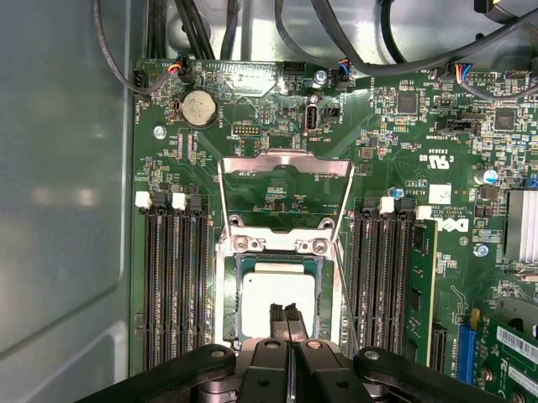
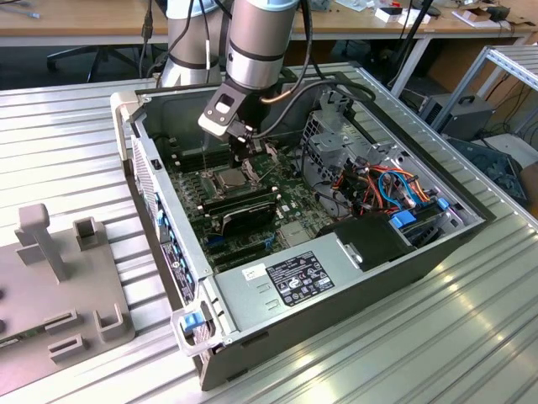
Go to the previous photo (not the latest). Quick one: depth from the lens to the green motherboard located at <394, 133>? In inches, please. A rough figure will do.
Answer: Around 8in
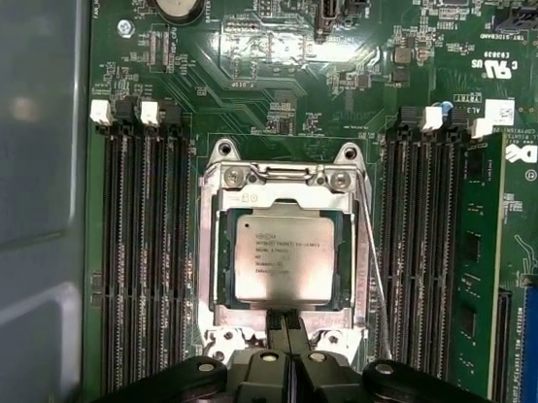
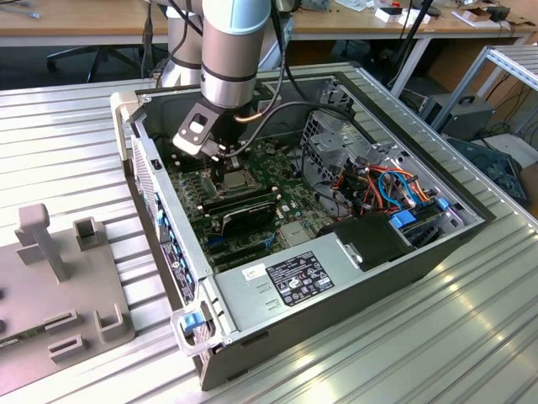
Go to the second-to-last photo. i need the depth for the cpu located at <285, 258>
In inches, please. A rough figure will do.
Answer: Around 7in
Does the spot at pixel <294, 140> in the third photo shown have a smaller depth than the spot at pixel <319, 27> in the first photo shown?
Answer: Yes
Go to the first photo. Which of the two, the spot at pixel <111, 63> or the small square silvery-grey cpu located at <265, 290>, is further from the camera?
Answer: The small square silvery-grey cpu located at <265, 290>
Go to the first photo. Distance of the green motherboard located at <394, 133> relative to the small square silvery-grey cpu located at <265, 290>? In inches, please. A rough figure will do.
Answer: Around 5in
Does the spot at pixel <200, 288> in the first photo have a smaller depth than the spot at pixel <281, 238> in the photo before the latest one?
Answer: No
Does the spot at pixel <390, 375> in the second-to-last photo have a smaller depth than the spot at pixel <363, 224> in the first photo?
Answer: Yes
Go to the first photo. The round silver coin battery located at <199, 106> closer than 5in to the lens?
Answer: No
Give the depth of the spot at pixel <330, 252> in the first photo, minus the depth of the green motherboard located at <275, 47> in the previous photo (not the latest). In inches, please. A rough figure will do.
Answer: 1in
